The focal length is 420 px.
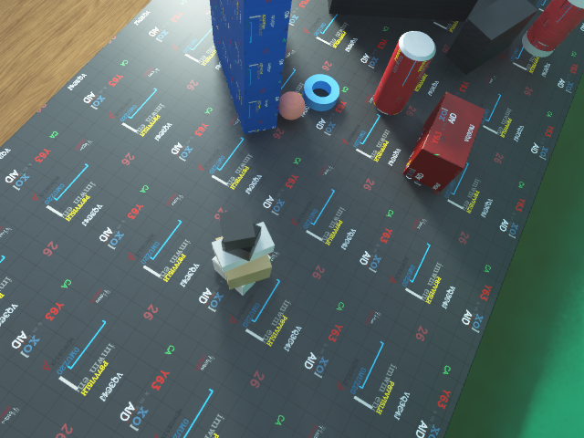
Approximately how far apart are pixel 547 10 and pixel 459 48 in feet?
0.535

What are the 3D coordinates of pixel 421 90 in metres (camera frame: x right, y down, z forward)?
(0.221, -0.220, 0.723)

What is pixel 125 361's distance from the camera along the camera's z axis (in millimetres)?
523

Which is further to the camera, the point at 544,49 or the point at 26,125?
the point at 544,49

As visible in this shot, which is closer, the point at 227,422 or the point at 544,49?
the point at 227,422

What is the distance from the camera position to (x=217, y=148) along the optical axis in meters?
0.643

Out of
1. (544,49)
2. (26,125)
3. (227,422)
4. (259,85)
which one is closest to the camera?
(227,422)

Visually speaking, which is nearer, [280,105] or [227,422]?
[227,422]

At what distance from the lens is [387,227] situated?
62.5 centimetres

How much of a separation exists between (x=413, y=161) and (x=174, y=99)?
1.251 feet

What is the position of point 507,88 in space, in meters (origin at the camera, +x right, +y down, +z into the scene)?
(0.381, -0.229, 0.745)

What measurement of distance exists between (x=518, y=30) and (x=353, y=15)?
0.287 metres

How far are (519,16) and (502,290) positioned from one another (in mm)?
530

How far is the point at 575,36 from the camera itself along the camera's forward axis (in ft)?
2.654

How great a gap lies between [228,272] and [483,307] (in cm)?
36.9

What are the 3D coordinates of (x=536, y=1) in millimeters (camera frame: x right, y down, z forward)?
(482, -430, 833)

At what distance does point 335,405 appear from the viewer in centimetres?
53.0

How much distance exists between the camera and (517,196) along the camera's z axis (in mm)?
667

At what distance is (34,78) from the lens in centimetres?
172.0

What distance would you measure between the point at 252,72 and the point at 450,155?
292 mm

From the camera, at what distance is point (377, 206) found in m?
0.635

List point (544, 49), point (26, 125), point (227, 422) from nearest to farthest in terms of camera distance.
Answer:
point (227, 422)
point (26, 125)
point (544, 49)

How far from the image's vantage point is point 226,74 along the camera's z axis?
0.663m
